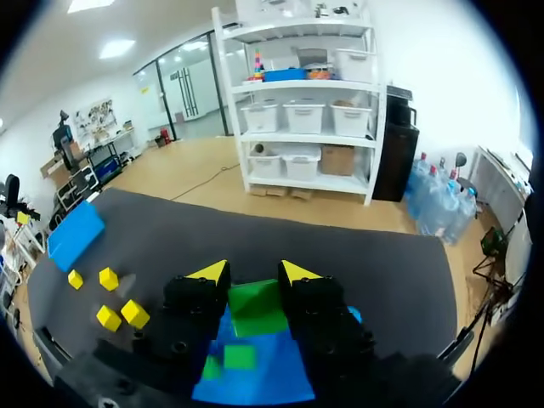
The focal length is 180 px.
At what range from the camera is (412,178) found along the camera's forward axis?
1.093 meters

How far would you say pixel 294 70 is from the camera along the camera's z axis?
39.67 inches

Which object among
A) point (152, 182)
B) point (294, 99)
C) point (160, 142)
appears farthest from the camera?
point (160, 142)

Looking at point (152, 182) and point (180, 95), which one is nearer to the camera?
point (152, 182)

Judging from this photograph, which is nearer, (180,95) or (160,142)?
(180,95)

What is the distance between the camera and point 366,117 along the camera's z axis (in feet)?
3.167

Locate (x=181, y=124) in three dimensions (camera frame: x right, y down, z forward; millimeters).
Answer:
(-1750, -1628, 3455)

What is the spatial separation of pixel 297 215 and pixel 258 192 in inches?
17.87

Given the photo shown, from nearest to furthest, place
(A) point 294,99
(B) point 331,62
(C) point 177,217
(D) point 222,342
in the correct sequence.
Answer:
(D) point 222,342 < (C) point 177,217 < (B) point 331,62 < (A) point 294,99

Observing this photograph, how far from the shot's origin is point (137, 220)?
0.397 meters

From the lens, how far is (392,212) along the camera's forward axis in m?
1.165

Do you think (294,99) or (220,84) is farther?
(220,84)

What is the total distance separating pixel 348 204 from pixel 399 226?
1.554 feet

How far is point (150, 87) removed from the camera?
299.2 cm

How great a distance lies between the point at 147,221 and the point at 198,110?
345.9cm

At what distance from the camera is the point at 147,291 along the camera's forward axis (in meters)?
0.233

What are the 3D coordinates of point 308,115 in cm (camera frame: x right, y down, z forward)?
(32.7, -57.6, 112.2)

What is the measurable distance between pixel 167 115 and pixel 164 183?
220.3 cm

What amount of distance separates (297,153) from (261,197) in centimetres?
49.8

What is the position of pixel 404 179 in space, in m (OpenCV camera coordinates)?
(1.173, -0.152, 1.123)

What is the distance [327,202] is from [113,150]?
13.786 feet

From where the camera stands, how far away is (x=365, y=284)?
204mm

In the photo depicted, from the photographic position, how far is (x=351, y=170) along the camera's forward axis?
1.344m
